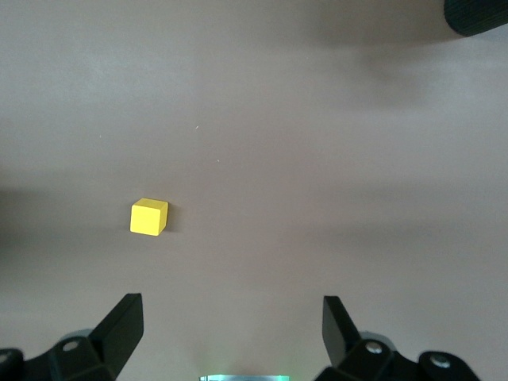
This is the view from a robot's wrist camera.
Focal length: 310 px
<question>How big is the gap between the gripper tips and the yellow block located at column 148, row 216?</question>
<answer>398 millimetres</answer>
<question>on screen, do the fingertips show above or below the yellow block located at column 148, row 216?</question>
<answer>below</answer>
